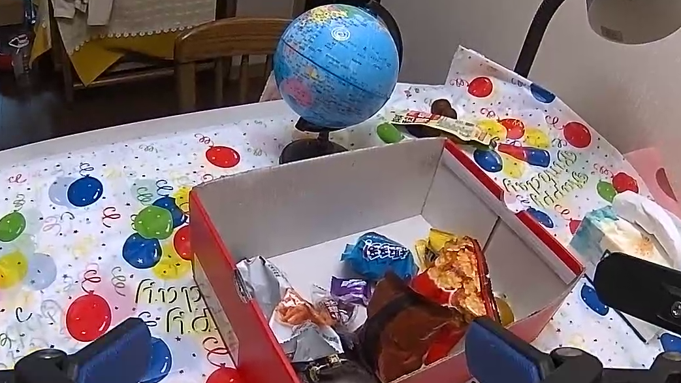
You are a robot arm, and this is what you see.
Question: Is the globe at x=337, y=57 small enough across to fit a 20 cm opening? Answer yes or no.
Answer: Yes.

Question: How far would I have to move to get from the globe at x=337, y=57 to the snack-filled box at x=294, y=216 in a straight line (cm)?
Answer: About 16.4 cm.

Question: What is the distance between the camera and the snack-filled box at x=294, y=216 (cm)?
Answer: About 46.9 cm.

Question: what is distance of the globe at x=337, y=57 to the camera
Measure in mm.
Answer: About 474 mm.

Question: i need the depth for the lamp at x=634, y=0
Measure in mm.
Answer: About 466 mm.

